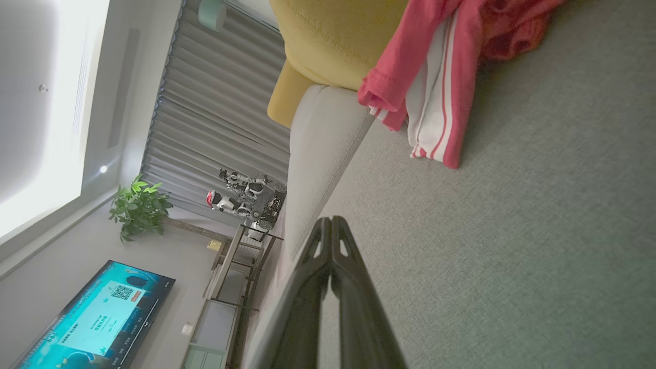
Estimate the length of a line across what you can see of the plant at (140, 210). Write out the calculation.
Real size ≈ 65.4 cm
Endpoints: (128, 187), (152, 232)
Size in pixels = √((152 − 128)² + (232 − 187)²) = 51 px
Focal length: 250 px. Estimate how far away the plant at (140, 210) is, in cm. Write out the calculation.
Distance from the camera = focal length × real size / size in pixels = 250 × 65.4 / 51 = 320.6 cm
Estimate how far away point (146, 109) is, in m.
3.37
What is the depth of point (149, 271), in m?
2.81
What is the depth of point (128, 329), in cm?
222.9
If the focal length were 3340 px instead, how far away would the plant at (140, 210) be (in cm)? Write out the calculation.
Distance from the camera = focal length × real size / size in pixels = 3340 × 65.4 / 51 = 4283.1 cm
